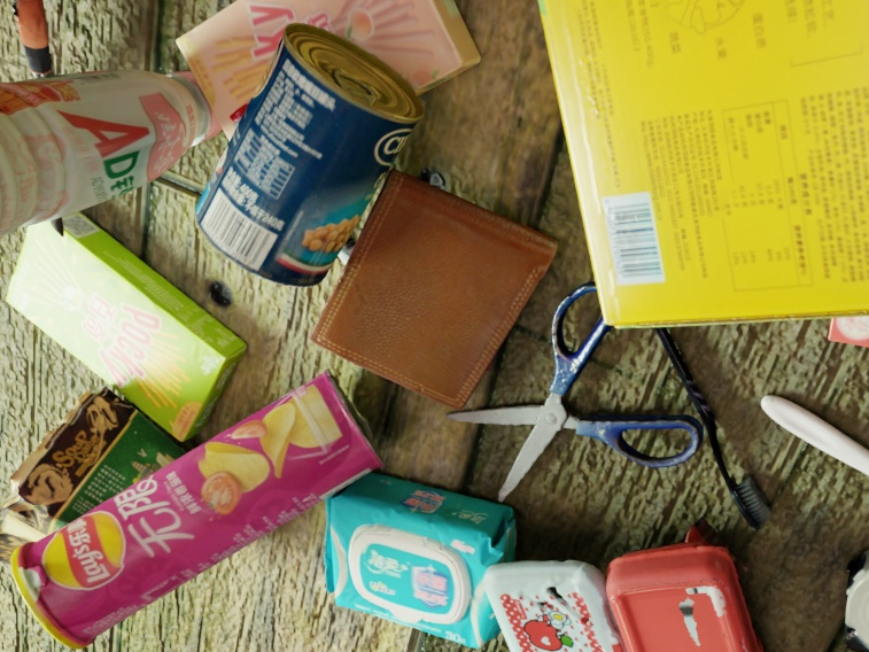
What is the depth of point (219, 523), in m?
0.60
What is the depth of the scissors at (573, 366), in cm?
61.5
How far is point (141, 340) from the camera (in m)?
0.69
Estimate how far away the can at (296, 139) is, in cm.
53.4
